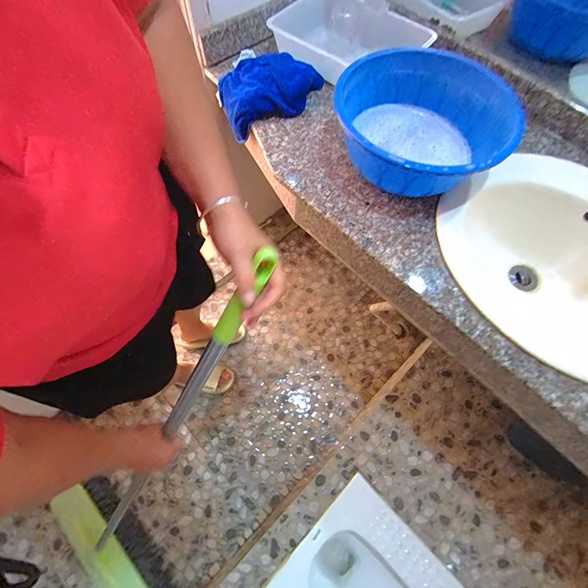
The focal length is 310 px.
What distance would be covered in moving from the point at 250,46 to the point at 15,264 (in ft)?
2.468

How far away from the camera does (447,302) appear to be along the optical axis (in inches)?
19.59

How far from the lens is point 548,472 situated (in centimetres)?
89.3

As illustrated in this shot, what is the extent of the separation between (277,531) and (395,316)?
812mm

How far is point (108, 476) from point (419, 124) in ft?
4.235

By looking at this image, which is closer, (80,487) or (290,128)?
(290,128)

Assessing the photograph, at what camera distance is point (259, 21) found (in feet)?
2.239

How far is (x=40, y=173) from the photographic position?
0.175 meters

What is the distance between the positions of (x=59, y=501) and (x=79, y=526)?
92 mm

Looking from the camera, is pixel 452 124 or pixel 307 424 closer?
pixel 452 124

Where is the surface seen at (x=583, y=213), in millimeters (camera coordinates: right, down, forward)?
(545, -151, 579)

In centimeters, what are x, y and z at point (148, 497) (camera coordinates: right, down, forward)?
(-46.2, 64.4, 97.3)

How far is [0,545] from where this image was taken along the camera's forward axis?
0.900 metres

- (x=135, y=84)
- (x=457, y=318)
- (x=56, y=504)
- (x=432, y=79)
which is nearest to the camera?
(x=135, y=84)

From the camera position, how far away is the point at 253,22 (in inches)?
26.44

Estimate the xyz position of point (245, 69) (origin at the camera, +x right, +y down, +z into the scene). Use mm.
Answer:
(-102, -469, 641)

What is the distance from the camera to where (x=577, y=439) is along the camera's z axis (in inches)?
18.21

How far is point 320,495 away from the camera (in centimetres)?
86.4

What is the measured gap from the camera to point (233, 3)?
24.88 inches

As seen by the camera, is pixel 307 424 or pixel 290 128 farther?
pixel 307 424

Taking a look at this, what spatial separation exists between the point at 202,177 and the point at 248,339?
0.896 meters

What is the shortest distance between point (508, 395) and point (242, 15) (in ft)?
2.986

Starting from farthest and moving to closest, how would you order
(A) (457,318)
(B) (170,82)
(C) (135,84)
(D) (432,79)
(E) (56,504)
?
(E) (56,504), (D) (432,79), (A) (457,318), (B) (170,82), (C) (135,84)
